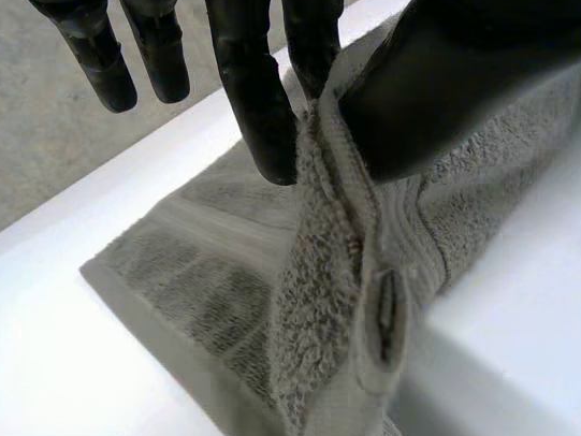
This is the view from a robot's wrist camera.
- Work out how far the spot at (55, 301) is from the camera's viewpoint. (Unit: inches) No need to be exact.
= 14
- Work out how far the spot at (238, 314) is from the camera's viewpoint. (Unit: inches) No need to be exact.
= 10
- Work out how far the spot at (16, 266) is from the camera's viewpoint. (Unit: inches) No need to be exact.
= 17
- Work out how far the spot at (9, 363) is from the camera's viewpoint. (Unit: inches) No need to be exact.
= 12
